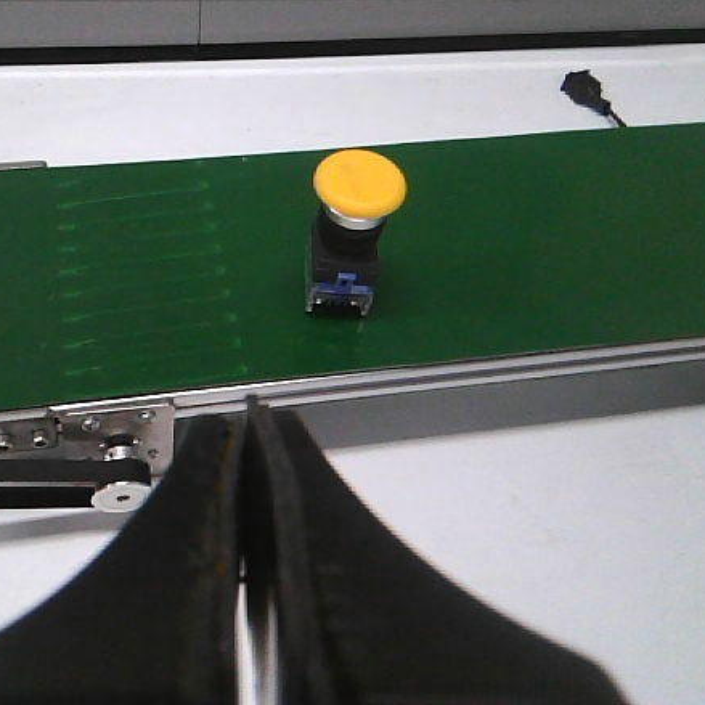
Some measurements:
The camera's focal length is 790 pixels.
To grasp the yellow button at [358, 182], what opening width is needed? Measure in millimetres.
38mm.
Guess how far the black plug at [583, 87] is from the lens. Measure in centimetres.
61.4cm.
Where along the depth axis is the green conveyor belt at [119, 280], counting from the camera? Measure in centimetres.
38.5cm.
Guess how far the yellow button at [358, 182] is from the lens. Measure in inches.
13.0in.
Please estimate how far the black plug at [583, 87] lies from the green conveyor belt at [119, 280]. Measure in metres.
0.423m.
